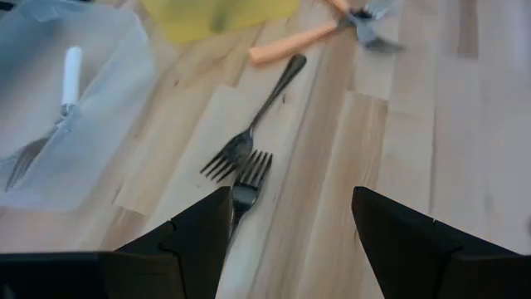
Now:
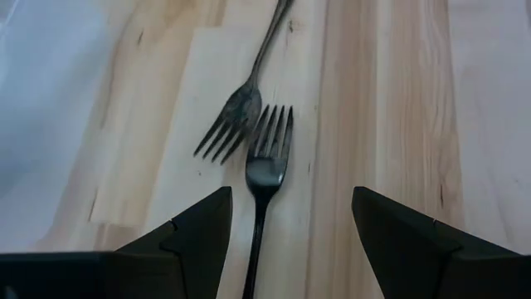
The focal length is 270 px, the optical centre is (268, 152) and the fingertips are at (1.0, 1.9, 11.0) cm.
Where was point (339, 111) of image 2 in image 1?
[303, 164]
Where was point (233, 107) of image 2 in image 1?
[230, 146]
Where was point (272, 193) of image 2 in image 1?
[245, 210]
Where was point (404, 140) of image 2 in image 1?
[340, 191]
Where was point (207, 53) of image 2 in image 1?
[222, 104]
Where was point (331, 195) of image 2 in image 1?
[285, 219]
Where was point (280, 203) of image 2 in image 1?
[249, 218]
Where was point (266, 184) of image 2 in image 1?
[243, 203]
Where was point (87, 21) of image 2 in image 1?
[141, 63]
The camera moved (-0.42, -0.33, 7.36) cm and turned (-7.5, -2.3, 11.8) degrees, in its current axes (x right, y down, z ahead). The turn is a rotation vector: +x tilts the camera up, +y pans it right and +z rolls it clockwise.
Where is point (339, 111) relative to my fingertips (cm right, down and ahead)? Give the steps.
Same point in image 1: (303, 164)
Lens distortion: small
Without the rotation = (303, 164) rotated by (7.5, 2.3, -11.8) degrees = (312, 120)
Shift in x = 312 - 339 = -27 px
Pixels from centre = 312 - 268 = 44 px
Depth = (focal length * move right - pixels from centre * move ahead) / shift = (270 * (-0.42) - 44 * 7.36) / (-27) = (-113.4 - 323.84) / (-27) = -437.24 / (-27) = 16.2 cm
Right of the camera = (x - centre x) * depth / focal length = (339 - 268) * 16.2 / 270 = 4.3 cm
Down from the camera = (y - centre y) * depth / focal length = (111 - 152) * 16.2 / 270 = -2.5 cm
Offset = (right, down, depth) - fingertips = (4.3, -2.5, 16.2) - (1.0, 1.9, 11.0) = (3.3, -4.4, 5.2) cm
Would the fingertips close on that exact spot? no
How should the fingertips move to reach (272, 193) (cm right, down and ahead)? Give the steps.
Same point in image 1: (245, 210)
Lens distortion: small
Without the rotation = (245, 210) rotated by (7.5, 2.3, -11.8) degrees = (265, 176)
Shift in y = 176 - 193 = -17 px
Pixels from centre = 176 - 152 = 24 px
Depth = (focal length * move down - pixels from centre * move ahead) / shift = (270 * (-0.33) - 24 * 7.36) / (-17) = (-89.1 - 176.64) / (-17) = -265.74 / (-17) = 15.6 cm
Right of the camera = (x - centre x) * depth / focal length = (272 - 268) * 15.6 / 270 = 0.2 cm
Down from the camera = (y - centre y) * depth / focal length = (193 - 152) * 15.6 / 270 = 2.4 cm
Offset = (right, down, depth) - fingertips = (0.2, 2.4, 15.6) - (1.0, 1.9, 11.0) = (-0.8, 0.5, 4.6) cm
Would the fingertips close on that exact spot? no
